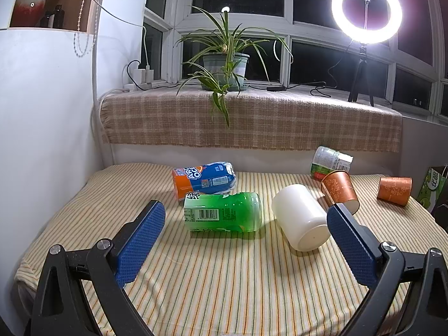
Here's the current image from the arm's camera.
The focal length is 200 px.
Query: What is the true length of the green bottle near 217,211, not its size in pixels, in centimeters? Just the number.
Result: 11.7
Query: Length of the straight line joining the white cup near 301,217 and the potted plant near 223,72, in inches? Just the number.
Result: 13.5
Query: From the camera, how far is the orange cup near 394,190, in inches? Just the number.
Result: 14.0
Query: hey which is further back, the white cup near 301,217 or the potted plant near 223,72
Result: potted plant
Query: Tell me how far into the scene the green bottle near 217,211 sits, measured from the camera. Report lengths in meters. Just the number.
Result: 0.284
